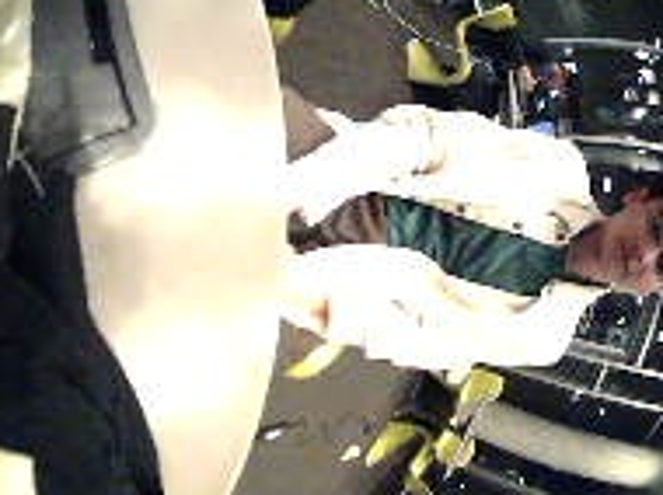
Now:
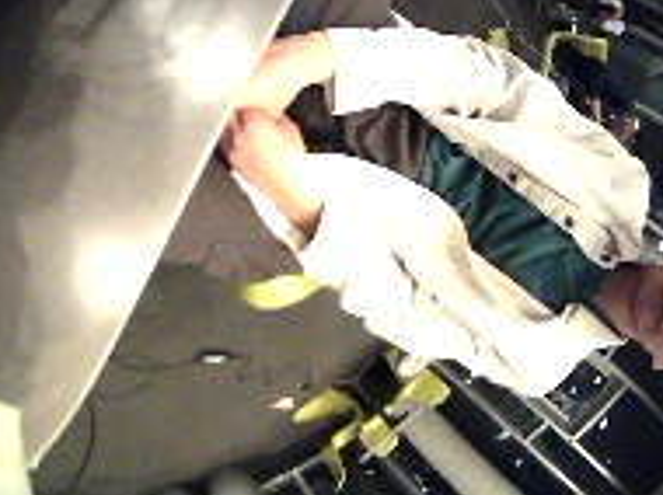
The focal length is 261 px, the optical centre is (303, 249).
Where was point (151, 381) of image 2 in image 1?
hidden
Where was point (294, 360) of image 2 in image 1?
[347, 410]
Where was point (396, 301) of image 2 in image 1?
[409, 337]
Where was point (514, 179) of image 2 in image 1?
[463, 209]
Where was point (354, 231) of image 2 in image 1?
[356, 305]
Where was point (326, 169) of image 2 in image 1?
[319, 266]
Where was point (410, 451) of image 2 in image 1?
[491, 451]
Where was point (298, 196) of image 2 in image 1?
[307, 296]
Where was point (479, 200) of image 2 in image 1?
[442, 237]
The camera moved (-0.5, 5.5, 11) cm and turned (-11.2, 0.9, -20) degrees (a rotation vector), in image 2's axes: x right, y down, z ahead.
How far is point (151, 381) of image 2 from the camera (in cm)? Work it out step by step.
In image 1: hidden, so can't triangulate
Depth by eye ≈ 109.0 cm
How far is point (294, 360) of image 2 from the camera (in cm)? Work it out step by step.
In image 1: (347, 410)
Lens distortion: too large to triangulate
Depth by eye ≈ 169.8 cm
